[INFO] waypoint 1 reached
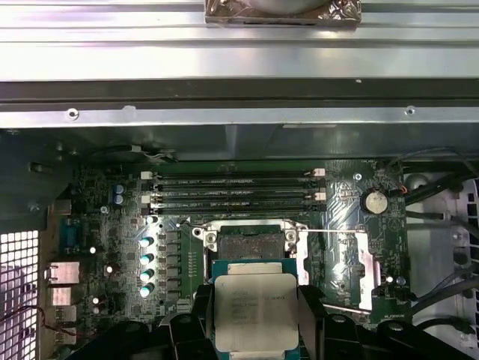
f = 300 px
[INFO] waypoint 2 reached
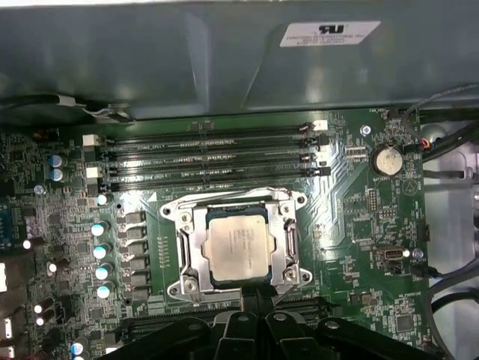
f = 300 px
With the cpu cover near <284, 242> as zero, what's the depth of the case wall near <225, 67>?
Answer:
-0.080 meters
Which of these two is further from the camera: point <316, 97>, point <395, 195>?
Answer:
Point <395, 195>
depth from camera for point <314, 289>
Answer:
0.215 meters
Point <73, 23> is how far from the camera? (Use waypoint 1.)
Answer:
0.298 meters
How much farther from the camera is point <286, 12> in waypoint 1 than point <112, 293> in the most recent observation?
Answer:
0.091 meters
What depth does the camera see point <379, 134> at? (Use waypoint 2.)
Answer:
0.217 meters
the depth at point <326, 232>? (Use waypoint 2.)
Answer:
0.215 meters
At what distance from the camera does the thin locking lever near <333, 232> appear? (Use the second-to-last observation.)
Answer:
0.266 meters
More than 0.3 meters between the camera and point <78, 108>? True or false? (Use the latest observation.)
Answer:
False
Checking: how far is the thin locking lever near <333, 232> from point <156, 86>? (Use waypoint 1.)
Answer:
0.206 meters
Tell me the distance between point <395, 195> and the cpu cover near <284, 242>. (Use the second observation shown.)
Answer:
0.091 meters
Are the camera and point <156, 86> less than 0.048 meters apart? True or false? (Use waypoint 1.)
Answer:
False
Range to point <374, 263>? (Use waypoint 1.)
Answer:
0.213 meters
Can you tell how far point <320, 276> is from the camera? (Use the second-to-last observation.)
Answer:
0.263 meters
